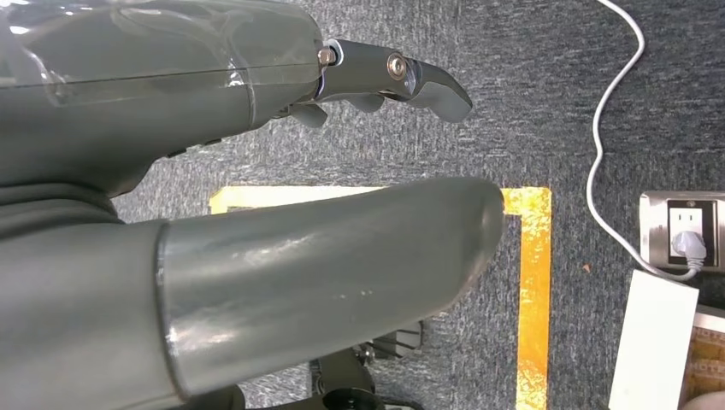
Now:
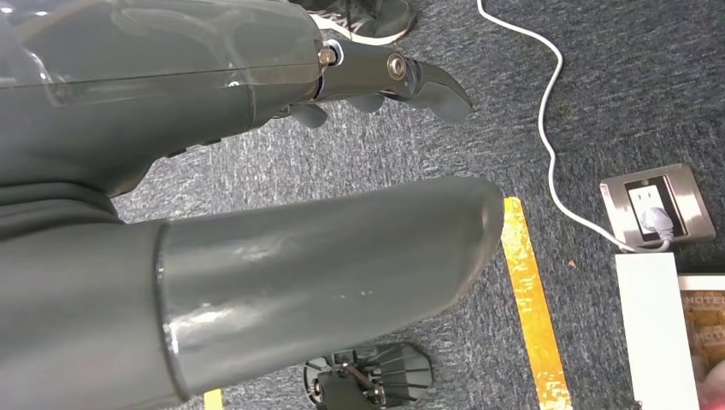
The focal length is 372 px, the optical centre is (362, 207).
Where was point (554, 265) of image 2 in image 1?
[568, 265]
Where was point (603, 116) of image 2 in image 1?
[668, 122]
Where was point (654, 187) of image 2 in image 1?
[699, 210]
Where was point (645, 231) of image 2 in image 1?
[673, 253]
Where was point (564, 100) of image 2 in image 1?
[631, 95]
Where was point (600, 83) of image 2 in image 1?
[678, 84]
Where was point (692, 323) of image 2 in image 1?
[690, 352]
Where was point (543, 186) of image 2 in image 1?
[579, 184]
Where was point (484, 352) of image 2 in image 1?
[476, 329]
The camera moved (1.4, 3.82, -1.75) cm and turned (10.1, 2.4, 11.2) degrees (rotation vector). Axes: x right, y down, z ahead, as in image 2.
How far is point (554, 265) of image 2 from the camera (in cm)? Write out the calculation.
Match in image 1: (568, 265)
Lens distortion: small
With the camera's turn undone = (568, 265) rotated by (-10.1, -2.4, -11.2) degrees = (568, 291)
Parallax in y = 291 - 265 = 26 px
Pixels from centre = 291 - 207 = 84 px
Depth = (focal length × move down - pixels from centre × move ahead) / parallax = (372 × 3.82 - 84 × (-1.75)) / 26 = (1421.04 - (-147)) / 26 = 1568.04 / 26 = 60.3 cm
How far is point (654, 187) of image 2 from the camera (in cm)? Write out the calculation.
Match in image 1: (699, 210)
Lens distortion: small
With the camera's turn undone = (699, 210) rotated by (-10.1, -2.4, -11.2) degrees = (673, 212)
Parallax in y = 212 - 187 = 25 px
Pixels from centre = 212 - 207 = 5 px
Depth = (focal length × move down - pixels from centre × move ahead) / parallax = (372 × 3.82 - 5 × (-1.75)) / 25 = (1421.04 - (-8.75)) / 25 = 1429.79 / 25 = 57.2 cm
